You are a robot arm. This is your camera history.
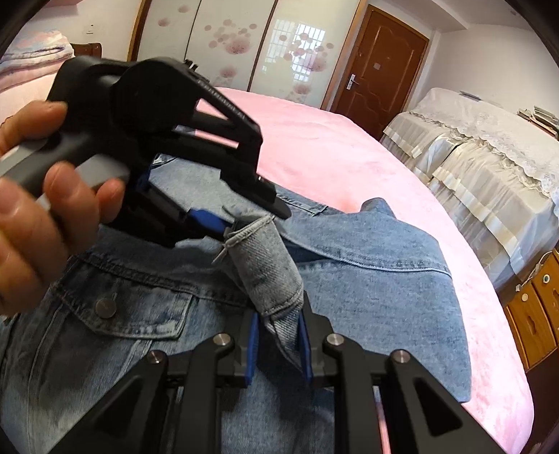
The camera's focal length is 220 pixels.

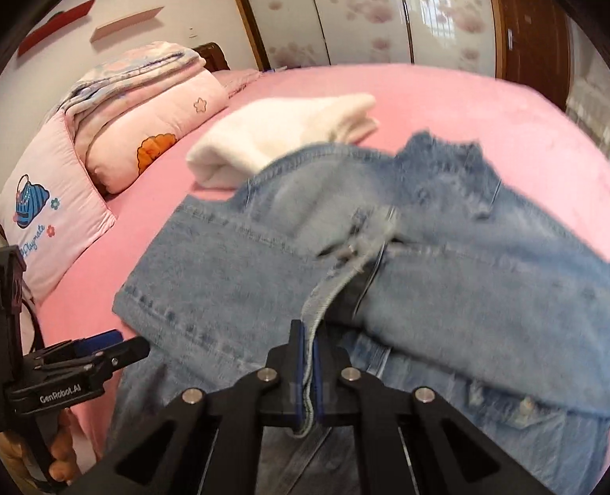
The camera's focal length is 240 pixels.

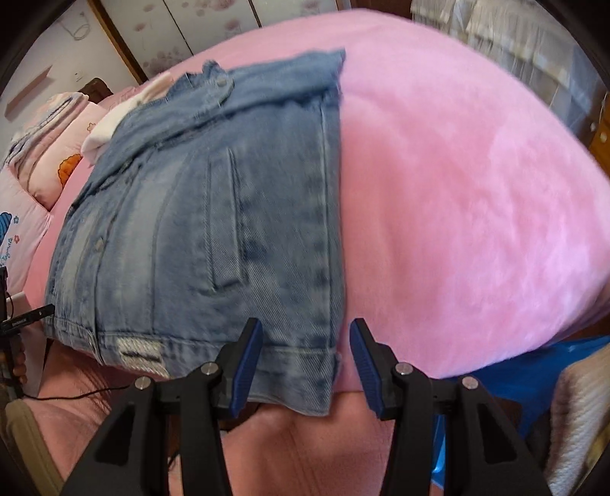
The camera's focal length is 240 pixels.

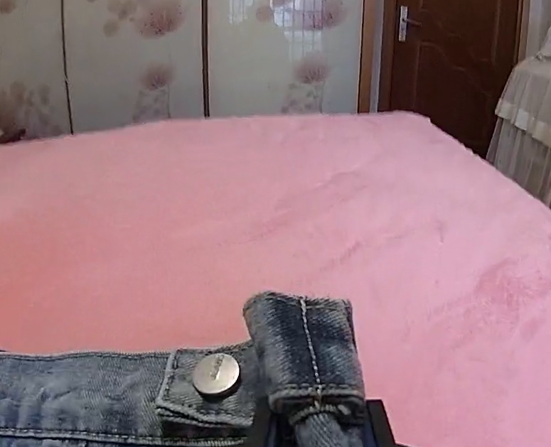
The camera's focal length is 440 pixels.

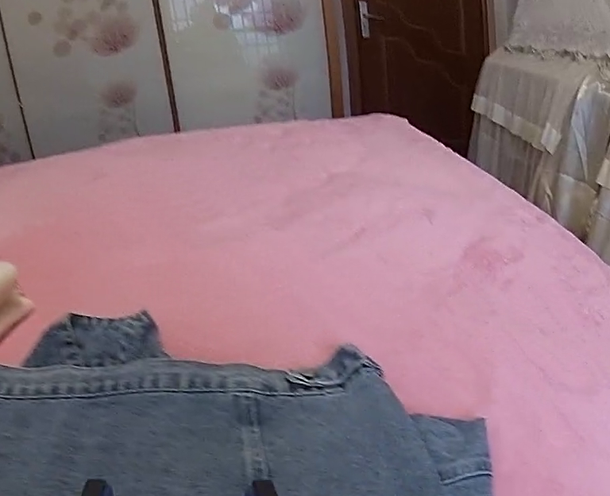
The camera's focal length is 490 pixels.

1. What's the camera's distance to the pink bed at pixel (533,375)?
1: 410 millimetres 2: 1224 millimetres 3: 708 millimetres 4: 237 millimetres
1
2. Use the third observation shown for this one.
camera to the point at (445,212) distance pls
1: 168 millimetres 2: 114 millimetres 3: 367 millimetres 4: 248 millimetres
2
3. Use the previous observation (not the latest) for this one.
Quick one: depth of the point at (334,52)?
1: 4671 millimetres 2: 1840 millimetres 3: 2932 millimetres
2
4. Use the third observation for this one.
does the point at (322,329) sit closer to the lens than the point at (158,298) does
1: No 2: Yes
2
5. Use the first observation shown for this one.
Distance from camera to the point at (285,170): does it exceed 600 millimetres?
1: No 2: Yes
1
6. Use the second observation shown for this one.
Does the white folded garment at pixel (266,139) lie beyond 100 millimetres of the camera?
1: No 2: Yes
2
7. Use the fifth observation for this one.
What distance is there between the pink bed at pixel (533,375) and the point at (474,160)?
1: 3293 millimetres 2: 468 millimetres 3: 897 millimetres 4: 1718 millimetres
4
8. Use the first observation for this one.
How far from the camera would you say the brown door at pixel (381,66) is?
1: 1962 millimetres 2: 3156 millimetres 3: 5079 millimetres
1
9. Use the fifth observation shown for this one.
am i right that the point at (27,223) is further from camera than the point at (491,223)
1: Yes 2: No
1
